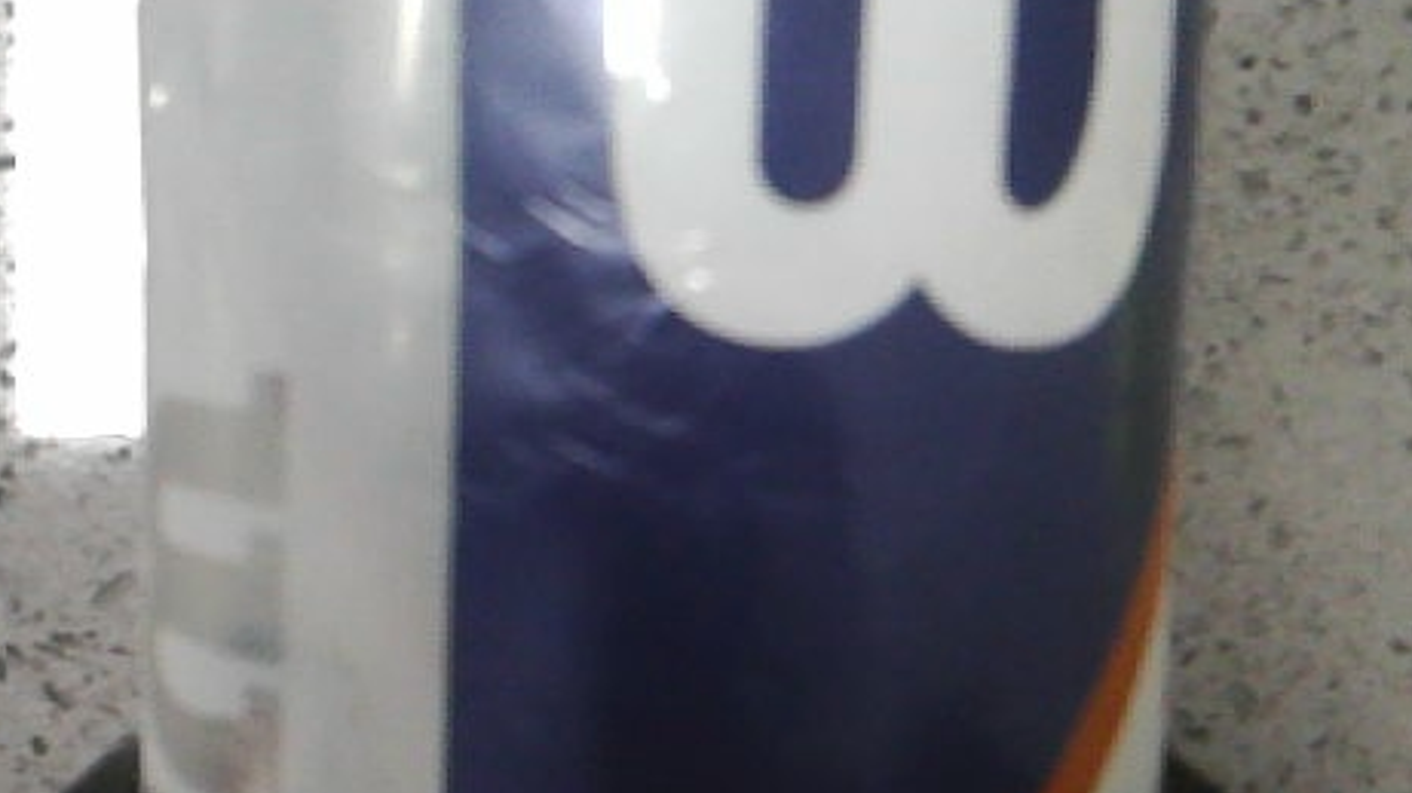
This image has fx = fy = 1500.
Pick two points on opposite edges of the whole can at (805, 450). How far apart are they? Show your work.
Physical size: about 5.9 cm
Endpoints: (151, 450), (1168, 450)
Size in pixels = 1168 - 151 = 1017 px
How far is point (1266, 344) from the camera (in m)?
0.156
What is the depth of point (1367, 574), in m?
0.160
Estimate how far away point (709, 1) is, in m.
0.074
